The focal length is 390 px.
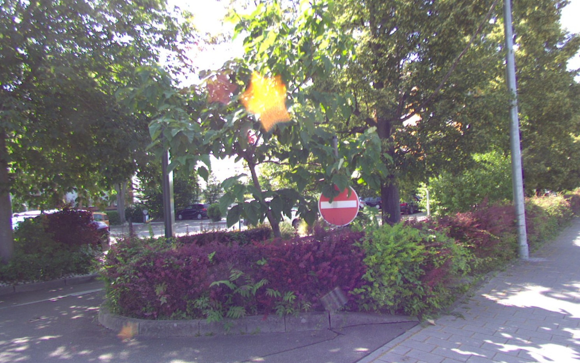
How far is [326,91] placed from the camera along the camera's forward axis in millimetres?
6026

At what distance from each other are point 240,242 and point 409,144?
4177mm

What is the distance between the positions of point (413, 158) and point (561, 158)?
489 inches

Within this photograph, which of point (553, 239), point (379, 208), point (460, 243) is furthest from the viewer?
point (553, 239)

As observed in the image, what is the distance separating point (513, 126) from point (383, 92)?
3.02 metres

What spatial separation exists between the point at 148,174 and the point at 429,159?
6439mm

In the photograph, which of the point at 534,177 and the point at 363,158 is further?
the point at 534,177

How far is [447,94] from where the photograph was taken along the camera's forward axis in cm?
777

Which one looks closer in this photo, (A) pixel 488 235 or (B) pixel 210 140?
(B) pixel 210 140

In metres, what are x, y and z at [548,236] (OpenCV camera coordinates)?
(6.49, 1.35, 9.85)

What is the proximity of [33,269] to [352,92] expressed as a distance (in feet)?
26.7

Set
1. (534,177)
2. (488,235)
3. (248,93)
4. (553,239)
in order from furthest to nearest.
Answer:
(534,177), (553,239), (488,235), (248,93)

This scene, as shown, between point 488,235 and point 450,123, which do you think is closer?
point 488,235

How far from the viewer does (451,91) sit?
26.4ft

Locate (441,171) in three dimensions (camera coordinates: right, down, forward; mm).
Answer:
(3331, -210, 8615)

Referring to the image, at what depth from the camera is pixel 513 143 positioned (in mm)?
7659

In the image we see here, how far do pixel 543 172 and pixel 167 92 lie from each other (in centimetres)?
1700

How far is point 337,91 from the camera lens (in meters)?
5.96

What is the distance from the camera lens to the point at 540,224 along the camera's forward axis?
8.82 m

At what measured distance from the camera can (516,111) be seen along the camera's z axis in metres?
7.59

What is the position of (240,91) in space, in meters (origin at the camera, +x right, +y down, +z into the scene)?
(-0.64, -1.14, 5.04)

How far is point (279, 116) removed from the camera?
457cm

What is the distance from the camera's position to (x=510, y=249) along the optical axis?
6673mm
